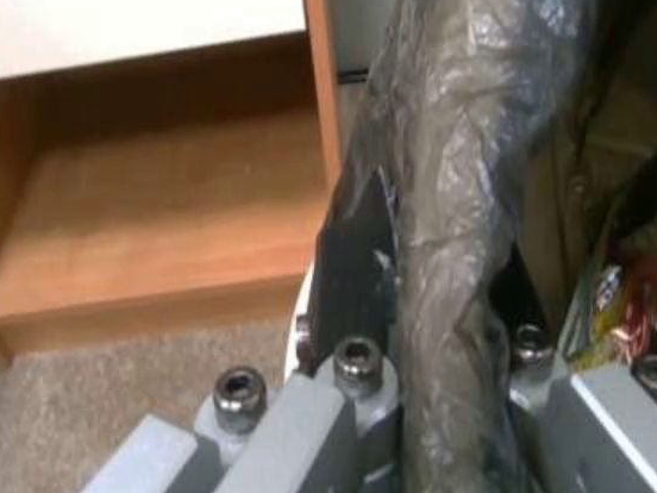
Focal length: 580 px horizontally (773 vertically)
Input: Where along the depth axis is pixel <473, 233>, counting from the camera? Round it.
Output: Roughly 10 cm.
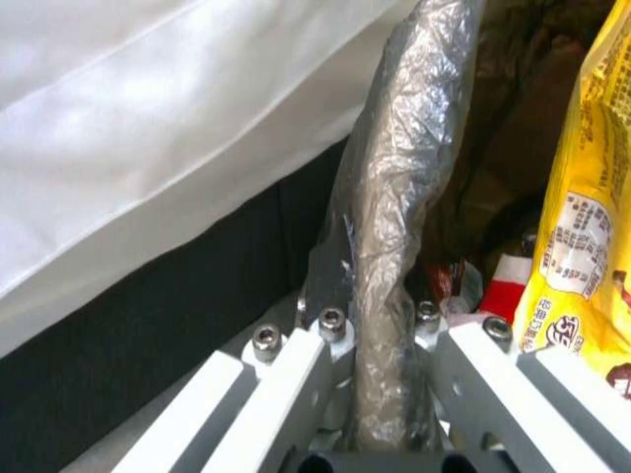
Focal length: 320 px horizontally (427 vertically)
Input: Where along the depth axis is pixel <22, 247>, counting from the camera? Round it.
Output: Roughly 12 cm.
